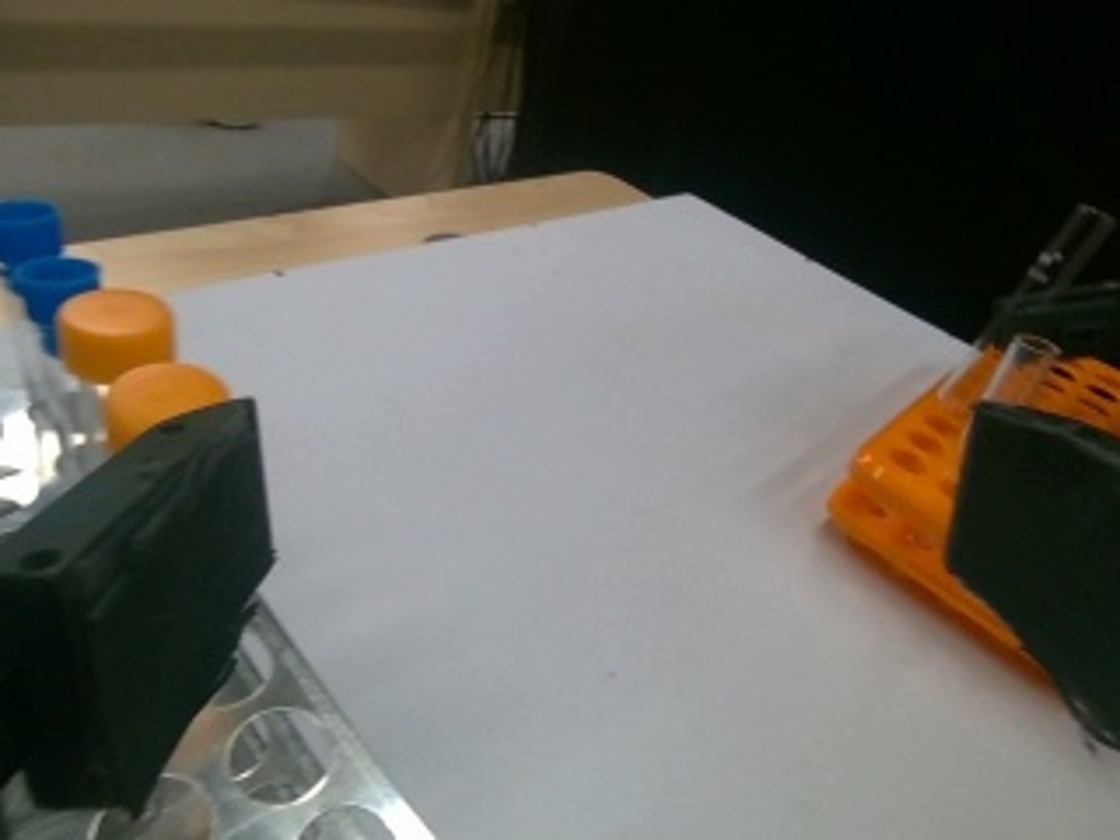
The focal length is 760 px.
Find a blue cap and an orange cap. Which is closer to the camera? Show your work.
Blue cap: at (19, 225), depth ≈ 17.0 cm
Orange cap: at (117, 334), depth ≈ 14.5 cm
Compare the depths: 14.5 < 17.0
Closer to the camera: orange cap
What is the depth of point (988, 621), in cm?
29.9
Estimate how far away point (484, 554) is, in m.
0.29
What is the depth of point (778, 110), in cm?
124.4
